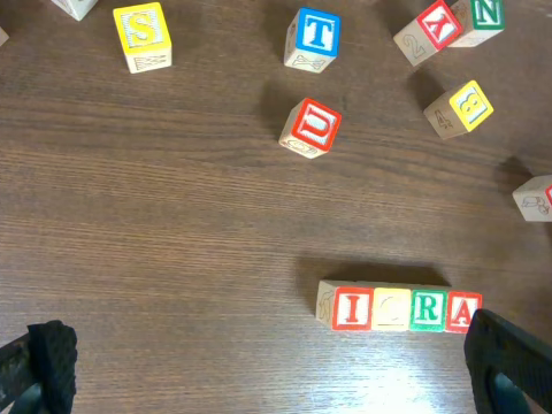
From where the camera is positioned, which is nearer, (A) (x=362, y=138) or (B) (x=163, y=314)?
(B) (x=163, y=314)

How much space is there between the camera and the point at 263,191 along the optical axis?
0.920ft

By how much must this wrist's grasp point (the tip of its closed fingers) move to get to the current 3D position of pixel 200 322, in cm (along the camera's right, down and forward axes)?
(-4.9, 4.9, 17.1)

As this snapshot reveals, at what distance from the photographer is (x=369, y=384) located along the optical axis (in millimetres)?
299

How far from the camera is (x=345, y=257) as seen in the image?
0.972 ft

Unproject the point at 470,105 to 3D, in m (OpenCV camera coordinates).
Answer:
(0.150, -0.079, 0.293)

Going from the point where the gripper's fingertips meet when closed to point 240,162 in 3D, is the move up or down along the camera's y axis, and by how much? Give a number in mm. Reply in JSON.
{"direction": "up", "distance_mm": 67}

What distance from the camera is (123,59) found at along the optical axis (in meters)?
0.256

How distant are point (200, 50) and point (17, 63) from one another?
0.122m

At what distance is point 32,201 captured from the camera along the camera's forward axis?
0.239 meters

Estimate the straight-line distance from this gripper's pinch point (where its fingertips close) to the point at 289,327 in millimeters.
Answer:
197

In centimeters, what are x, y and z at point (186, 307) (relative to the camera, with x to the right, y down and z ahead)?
(-6.4, 7.2, 26.3)

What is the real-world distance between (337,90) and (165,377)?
251mm

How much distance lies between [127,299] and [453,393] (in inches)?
10.91

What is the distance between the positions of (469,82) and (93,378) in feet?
1.147

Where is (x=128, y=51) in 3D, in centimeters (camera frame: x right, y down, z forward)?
(-9.3, -9.8, 22.9)

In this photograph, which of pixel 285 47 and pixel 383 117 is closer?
pixel 285 47

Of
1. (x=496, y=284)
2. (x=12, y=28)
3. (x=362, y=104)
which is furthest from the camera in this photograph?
(x=496, y=284)

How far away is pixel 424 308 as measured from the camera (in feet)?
0.914

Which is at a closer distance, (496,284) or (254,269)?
(254,269)

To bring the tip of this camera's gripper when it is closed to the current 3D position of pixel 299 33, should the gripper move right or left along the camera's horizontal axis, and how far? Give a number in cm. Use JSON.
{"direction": "right", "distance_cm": 2.1}

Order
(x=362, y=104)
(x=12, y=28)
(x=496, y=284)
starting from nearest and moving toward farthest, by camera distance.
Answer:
(x=12, y=28)
(x=362, y=104)
(x=496, y=284)

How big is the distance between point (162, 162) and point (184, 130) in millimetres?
28

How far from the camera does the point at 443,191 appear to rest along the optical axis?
321 mm

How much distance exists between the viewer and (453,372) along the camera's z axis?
319 millimetres

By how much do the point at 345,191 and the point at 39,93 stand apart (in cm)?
22.9

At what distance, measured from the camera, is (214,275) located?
0.883ft
